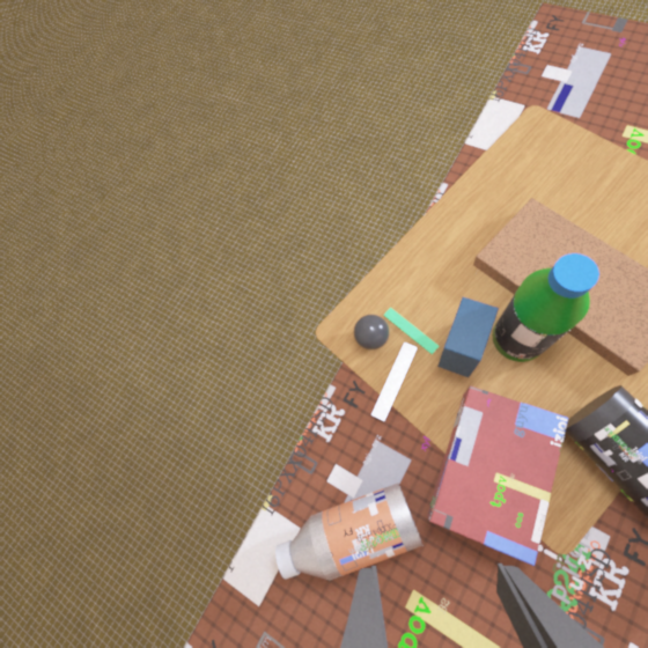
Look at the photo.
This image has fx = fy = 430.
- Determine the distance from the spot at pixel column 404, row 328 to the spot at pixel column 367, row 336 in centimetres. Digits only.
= 6
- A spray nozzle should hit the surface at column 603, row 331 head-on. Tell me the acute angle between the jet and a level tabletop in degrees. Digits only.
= 90
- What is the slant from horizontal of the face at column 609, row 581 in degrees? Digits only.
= 0
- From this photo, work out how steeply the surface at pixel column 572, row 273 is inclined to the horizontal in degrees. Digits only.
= 0
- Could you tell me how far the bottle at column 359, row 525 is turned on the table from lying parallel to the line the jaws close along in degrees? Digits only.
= 19
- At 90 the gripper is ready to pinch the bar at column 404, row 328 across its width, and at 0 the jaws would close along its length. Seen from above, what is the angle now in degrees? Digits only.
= 45
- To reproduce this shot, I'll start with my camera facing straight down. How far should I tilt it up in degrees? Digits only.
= 21
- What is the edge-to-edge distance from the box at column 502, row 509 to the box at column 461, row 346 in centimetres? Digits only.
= 2
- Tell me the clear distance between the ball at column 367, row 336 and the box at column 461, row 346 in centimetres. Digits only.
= 6
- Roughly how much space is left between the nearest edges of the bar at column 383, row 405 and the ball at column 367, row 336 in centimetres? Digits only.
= 2
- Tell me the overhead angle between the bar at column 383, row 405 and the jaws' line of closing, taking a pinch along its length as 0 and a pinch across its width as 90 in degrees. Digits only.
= 62
